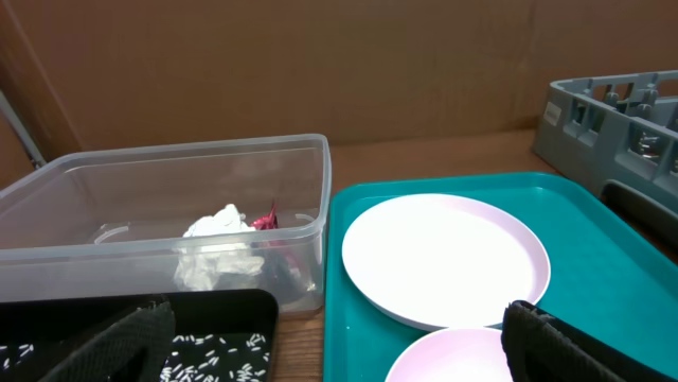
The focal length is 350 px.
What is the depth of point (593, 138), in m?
0.419
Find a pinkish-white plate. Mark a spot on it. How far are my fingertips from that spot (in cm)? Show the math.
Where the fingertips would meet: at (336, 314), depth ~ 9.5 cm
Pinkish-white plate: at (446, 259), depth ~ 33.7 cm
Ahead = object depth - fingertip depth = 33.7 - 9.5 = 24.2 cm
Right of the fingertips ~ 10.5 cm
Down from the fingertips ~ 3.2 cm
Total distance = sqrt(ahead**2 + right**2 + down**2) = sqrt(24.2**2 + 10.5**2 + 3.2**2) = 26.6 cm
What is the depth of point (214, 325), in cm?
28.1
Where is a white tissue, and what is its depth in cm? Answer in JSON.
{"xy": [208, 261], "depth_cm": 25.2}
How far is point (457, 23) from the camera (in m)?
0.524
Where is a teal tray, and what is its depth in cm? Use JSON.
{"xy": [610, 296], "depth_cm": 28.9}
